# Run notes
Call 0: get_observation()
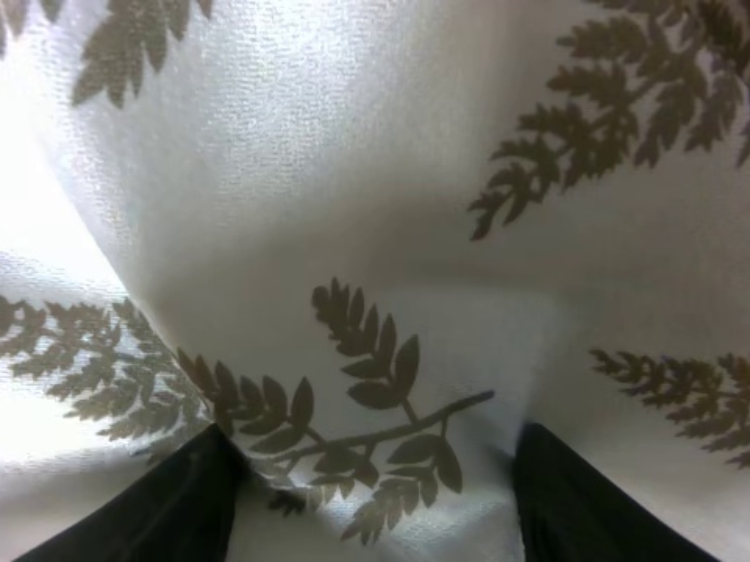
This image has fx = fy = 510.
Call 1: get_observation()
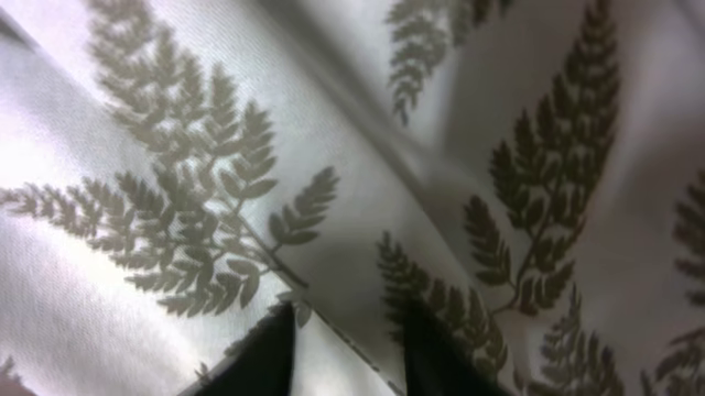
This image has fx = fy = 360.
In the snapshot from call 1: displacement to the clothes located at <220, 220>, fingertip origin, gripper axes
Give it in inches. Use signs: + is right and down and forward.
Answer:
-1.3, -1.1, 0.3
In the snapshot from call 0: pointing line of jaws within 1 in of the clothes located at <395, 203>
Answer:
No
